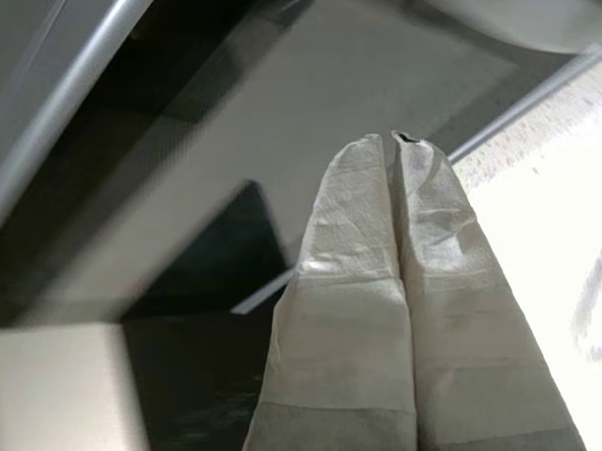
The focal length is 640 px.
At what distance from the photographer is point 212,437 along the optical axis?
63.1 cm

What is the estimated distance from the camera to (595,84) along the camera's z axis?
354mm

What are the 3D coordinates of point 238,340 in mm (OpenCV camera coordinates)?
(-57, 105, 596)

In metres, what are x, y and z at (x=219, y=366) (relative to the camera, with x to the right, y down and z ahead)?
(-0.078, 0.135, 0.620)

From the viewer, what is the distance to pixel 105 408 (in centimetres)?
80.6

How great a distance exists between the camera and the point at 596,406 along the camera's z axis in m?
0.36

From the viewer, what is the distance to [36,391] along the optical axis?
3.169 feet

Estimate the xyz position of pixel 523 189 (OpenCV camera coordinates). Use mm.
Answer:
(139, -22, 389)

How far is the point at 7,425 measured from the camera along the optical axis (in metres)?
1.05

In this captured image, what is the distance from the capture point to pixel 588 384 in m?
0.36

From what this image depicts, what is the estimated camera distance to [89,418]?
0.84 meters

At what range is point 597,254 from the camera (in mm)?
356
